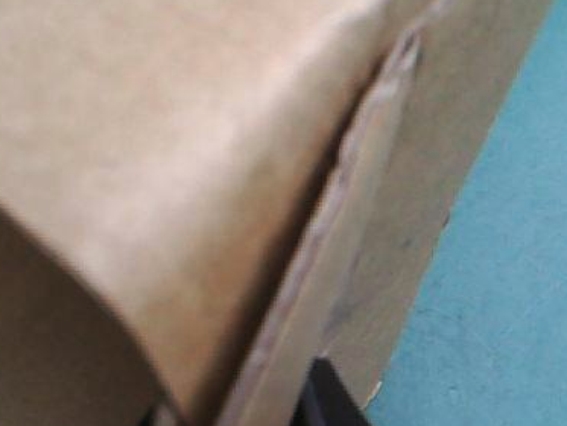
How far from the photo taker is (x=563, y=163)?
28.7 centimetres

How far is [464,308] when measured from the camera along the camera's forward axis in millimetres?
259

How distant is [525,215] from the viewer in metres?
0.276

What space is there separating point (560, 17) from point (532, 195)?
89 mm

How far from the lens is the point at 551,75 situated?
1.007 feet

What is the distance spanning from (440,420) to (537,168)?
10.4 cm

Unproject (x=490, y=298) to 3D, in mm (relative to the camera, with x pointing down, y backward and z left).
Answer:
(29, -260, -70)

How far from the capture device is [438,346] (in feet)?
0.827

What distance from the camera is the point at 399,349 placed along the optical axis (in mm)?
251

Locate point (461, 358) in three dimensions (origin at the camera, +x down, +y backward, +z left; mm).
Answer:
(48, -250, -58)

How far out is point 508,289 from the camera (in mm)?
262

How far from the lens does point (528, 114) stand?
11.72 inches

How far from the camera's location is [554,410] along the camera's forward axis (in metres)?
0.242

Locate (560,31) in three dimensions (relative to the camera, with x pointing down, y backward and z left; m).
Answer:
(-0.075, -0.318, -0.113)
